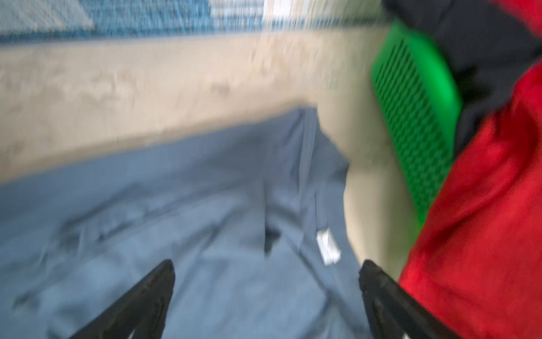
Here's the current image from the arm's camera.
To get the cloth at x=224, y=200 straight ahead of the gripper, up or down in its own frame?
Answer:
down
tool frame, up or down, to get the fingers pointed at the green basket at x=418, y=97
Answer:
up
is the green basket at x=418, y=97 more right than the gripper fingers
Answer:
yes
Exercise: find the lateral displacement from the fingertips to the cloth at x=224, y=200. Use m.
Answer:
left: 0.042
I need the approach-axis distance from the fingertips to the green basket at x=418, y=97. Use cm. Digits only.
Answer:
10.9
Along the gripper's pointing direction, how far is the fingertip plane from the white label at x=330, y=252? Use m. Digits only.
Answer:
0.078
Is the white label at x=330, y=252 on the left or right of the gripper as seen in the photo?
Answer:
right
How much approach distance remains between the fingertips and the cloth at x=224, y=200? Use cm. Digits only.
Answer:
10.1
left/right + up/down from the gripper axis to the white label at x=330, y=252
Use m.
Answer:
right: 0.067, down: 0.075
